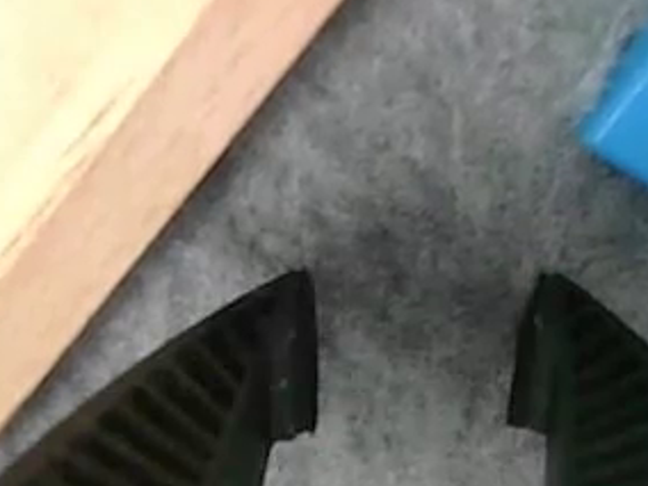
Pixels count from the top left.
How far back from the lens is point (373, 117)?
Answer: 113 mm
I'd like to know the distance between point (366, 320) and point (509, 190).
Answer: 23 mm
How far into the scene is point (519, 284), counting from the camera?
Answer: 121 mm
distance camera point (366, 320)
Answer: 124 mm
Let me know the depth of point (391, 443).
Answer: 130 mm
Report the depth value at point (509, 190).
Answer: 116 mm
